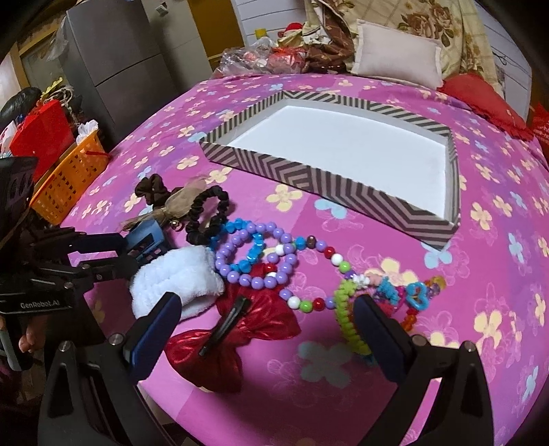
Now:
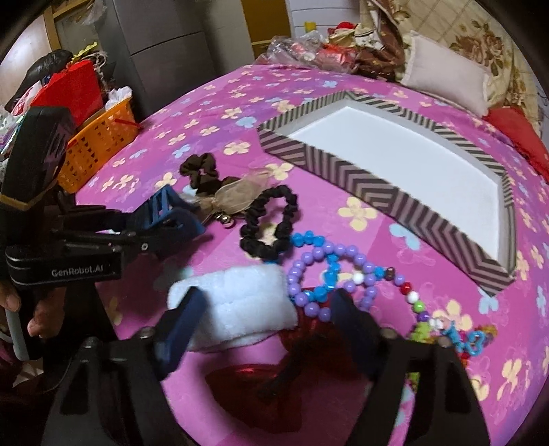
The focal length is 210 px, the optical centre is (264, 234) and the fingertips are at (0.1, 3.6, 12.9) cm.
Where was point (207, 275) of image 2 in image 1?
[153, 261]
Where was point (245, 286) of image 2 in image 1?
[176, 263]
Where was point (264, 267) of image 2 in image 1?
[190, 247]
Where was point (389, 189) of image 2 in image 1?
[303, 169]
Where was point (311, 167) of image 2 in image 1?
[244, 167]
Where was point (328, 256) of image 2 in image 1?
[253, 235]
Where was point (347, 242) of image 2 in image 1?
[273, 222]
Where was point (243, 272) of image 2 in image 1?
[175, 253]
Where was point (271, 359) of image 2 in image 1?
[209, 324]
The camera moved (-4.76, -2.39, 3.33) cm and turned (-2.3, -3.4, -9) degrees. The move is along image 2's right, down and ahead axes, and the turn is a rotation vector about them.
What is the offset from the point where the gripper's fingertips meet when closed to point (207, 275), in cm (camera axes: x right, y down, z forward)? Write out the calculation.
Same point in image 1: (153, 261)
Lens distortion: too large to triangulate
Depth ≈ 12.8 cm
Right of the camera ≈ -3.6 cm
Down from the camera ≈ 2.6 cm
Offset = (right, down, depth) − fingertips = (-3.6, 2.6, 12.8) − (0.1, 3.6, 12.9) = (-3.7, -1.0, -0.1) cm
Between the fingers? maybe
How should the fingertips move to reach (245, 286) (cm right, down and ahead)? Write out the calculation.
Same point in image 1: (176, 263)
Lens distortion: too large to triangulate
Depth ≈ 11.8 cm
Right of the camera = (x − centre x) × depth / focal length = (245 − 264) × 11.8 / 210 = -1.1 cm
Down from the camera = (y − centre y) × depth / focal length = (286 − 234) × 11.8 / 210 = 2.9 cm
Offset = (right, down, depth) − fingertips = (-1.1, 2.9, 11.8) − (0.1, 3.6, 12.9) = (-1.2, -0.7, -1.1) cm
Between the fingers? yes
